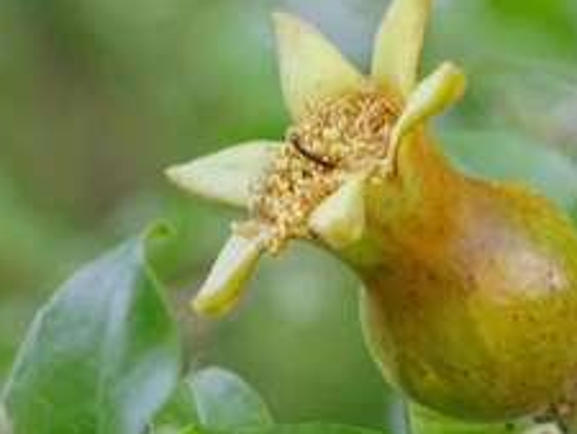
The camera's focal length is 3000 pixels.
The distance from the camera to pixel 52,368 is 30 cm.
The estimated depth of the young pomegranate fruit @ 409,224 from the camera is 31 cm.
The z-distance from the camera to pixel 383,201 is 30 cm.
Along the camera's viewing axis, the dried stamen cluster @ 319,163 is 31 cm out.
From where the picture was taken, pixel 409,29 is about 31 cm away.
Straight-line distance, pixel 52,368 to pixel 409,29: 5 cm.
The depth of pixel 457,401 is 31 cm.
